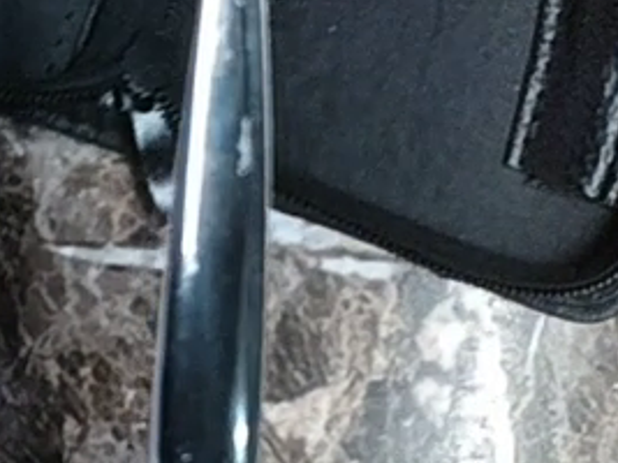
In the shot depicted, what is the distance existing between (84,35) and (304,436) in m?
0.09

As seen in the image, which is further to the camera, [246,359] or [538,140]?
[538,140]

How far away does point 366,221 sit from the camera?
0.15m

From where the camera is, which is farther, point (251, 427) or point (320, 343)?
point (320, 343)

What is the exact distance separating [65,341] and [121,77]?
5.6cm

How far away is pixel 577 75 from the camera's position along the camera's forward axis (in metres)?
0.15

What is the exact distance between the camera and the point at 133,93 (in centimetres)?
14.6

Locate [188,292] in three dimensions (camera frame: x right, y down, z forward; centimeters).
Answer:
(-1.1, 0.6, 7.1)

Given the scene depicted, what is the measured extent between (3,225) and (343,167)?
0.232 ft

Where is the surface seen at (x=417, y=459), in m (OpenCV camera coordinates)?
(0.025, 0.049, 0.169)

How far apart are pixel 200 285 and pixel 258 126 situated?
0.60 inches

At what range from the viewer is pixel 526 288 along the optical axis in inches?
5.88

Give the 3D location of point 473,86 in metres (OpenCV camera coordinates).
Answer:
(0.032, -0.028, 0.151)

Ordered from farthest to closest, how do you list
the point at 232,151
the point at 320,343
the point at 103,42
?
the point at 320,343 > the point at 103,42 > the point at 232,151

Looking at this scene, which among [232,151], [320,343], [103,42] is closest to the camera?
[232,151]

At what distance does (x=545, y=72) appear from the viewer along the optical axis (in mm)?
149

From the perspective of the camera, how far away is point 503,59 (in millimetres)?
151

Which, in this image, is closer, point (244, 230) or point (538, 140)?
point (244, 230)

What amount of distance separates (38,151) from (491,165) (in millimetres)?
91

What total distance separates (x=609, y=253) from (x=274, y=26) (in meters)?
0.08

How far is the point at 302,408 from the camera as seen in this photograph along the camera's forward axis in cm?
16.6

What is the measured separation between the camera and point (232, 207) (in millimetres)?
71

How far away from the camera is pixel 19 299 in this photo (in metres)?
0.16
